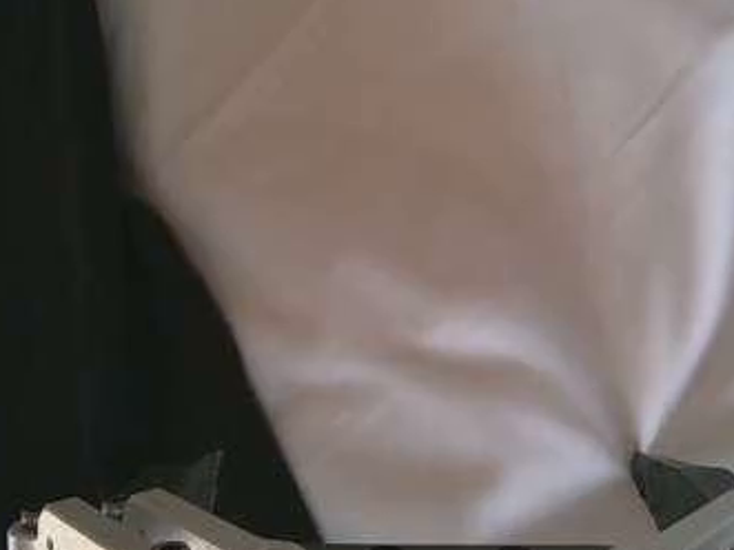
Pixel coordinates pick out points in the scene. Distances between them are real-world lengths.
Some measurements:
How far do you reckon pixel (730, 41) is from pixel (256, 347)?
15.6 cm
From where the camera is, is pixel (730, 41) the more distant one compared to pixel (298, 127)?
no
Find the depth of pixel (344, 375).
24.8 cm
